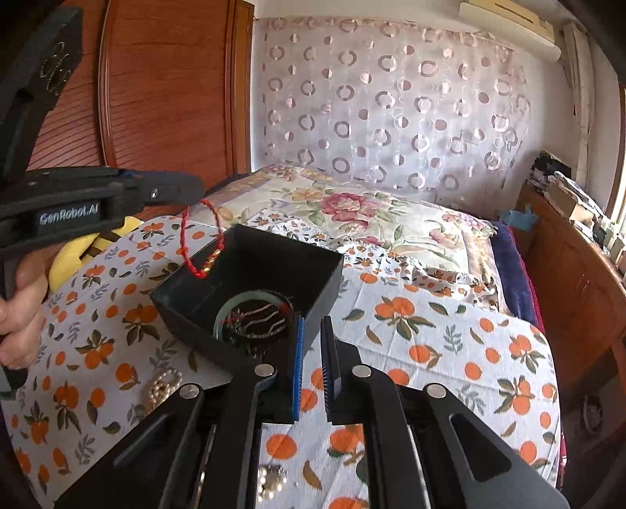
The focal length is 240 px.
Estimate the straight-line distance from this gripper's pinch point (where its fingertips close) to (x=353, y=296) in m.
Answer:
0.133

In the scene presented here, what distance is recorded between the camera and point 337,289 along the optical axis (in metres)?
0.229

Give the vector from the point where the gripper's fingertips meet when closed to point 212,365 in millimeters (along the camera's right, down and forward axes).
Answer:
(-87, 51, 53)

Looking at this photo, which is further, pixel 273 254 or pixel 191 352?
pixel 273 254

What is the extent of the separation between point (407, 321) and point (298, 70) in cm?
215.5

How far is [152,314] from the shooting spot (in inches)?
8.56

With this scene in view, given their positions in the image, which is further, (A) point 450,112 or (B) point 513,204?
(B) point 513,204

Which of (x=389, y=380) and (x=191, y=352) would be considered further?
(x=191, y=352)

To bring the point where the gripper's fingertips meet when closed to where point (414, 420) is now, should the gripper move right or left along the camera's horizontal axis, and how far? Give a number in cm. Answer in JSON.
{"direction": "right", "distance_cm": 3.3}

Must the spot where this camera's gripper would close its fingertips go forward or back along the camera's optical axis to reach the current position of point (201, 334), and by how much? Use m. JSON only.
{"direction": "forward", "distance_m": 0.019}

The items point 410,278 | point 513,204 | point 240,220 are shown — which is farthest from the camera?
point 513,204

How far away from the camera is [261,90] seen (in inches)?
68.83

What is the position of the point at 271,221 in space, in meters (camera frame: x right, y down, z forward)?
(-0.156, -0.168, 0.922)

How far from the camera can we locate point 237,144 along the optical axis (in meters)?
1.206

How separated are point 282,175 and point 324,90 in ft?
3.383

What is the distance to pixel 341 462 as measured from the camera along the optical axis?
0.409 feet

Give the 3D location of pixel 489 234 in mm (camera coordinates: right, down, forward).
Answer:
(883, -147, 956)

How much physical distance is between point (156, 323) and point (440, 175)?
2.042 m

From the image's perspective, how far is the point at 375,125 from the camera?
1645 millimetres

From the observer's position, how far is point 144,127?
0.652 metres

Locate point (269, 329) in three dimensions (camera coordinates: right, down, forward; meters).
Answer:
(-0.033, 0.052, 0.184)

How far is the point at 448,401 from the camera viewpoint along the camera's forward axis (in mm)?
58

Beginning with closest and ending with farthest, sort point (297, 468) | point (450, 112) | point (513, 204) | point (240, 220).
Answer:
point (297, 468), point (240, 220), point (450, 112), point (513, 204)

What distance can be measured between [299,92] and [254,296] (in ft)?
6.873

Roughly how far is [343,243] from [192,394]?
755 mm

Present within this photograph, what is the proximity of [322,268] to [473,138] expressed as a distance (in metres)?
1.934

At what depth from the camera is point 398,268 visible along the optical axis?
0.726 metres
